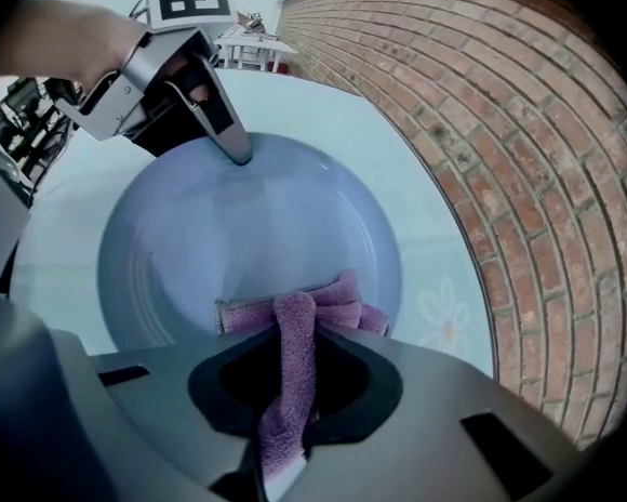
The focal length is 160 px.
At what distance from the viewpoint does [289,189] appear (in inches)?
6.27

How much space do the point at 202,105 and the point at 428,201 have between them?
0.36 metres

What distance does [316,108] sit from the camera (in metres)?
0.28

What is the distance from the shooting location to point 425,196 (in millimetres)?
275

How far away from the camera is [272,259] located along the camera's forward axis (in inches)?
5.32

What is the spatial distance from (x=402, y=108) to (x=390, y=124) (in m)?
0.07

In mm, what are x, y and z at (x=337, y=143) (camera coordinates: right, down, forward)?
(43, -179, 241)

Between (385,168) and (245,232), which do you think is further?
(385,168)

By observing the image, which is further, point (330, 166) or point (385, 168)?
point (385, 168)

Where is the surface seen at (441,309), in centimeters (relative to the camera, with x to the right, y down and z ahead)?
(17.4, 8.2, 18.9)

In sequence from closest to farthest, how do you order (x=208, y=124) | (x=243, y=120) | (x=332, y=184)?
(x=208, y=124) → (x=332, y=184) → (x=243, y=120)

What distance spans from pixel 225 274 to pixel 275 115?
0.27m

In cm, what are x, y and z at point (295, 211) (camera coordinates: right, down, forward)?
(-1.7, -3.9, 15.6)

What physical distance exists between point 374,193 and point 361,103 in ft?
1.37

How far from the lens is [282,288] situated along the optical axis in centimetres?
13.0

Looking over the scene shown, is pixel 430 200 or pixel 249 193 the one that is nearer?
pixel 249 193

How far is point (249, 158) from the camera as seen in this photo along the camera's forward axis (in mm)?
142

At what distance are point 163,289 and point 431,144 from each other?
55.5cm

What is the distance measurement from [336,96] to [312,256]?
1.594 feet

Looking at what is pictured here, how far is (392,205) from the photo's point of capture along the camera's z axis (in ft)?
0.74

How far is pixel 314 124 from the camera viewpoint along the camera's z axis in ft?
0.80

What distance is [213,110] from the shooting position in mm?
86

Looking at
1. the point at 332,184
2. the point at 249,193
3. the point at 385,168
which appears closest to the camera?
the point at 249,193
